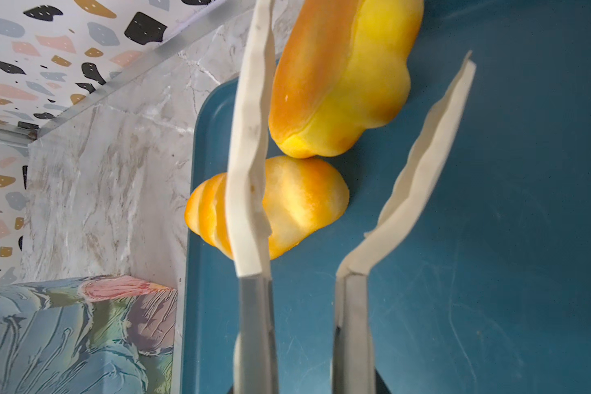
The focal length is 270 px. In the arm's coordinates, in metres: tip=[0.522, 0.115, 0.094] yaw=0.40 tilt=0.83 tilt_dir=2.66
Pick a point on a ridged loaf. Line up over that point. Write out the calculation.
Ridged loaf: at (304, 207)
Where the gripper would land: (372, 336)
Gap right in the picture ≈ -0.023 m
Gap up in the picture ≈ 0.063 m
Picture right, in the arm's axes = (cos(yaw), sin(yaw)) = (cos(0.40), sin(0.40)) = (0.921, 0.389)
Picture up, in the arm's axes = (-sin(yaw), cos(yaw)) = (-0.389, 0.921)
Move = gap right × picture right + gap up × picture up = -0.023 × (0.921, 0.389) + 0.063 × (-0.389, 0.921) = (-0.046, 0.049) m
New position = tip + move = (0.522, 0.115) + (-0.046, 0.049) = (0.476, 0.164) m
Length of the move = √((-0.046)² + 0.049²) = 0.067 m
Lined up to begin with (within 0.02 m)? 0.067 ≥ 0.02, so no
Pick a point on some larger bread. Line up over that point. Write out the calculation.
Larger bread: at (346, 63)
Where the gripper would land: (372, 336)
Gap right in the picture ≈ 0.016 m, after correcting for the viewing angle (in raw pixels, the point is left of the landing spot)
Gap up in the picture ≈ 0.105 m
Picture right, in the arm's axes = (cos(yaw), sin(yaw)) = (cos(0.40), sin(0.40)) = (0.921, 0.389)
Picture up, in the arm's axes = (-sin(yaw), cos(yaw)) = (-0.389, 0.921)
Move = gap right × picture right + gap up × picture up = 0.016 × (0.921, 0.389) + 0.105 × (-0.389, 0.921) = (-0.026, 0.103) m
New position = tip + move = (0.522, 0.115) + (-0.026, 0.103) = (0.496, 0.218) m
Length of the move = √((-0.026)² + 0.103²) = 0.106 m
Lined up to begin with (within 0.02 m)? 0.106 ≥ 0.02, so no
